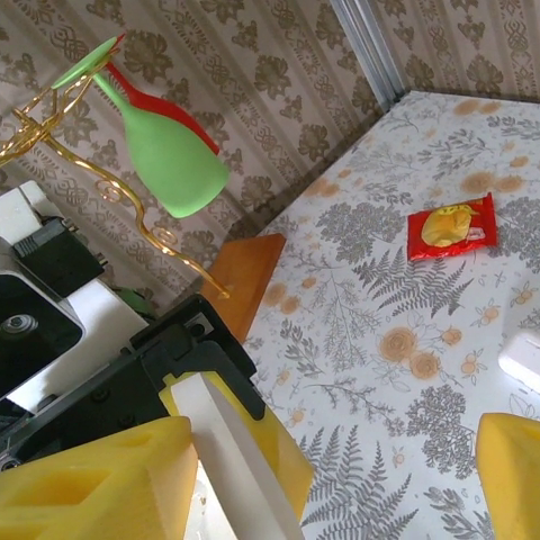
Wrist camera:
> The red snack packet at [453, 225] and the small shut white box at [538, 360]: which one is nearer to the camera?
the small shut white box
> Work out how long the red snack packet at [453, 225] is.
0.099m
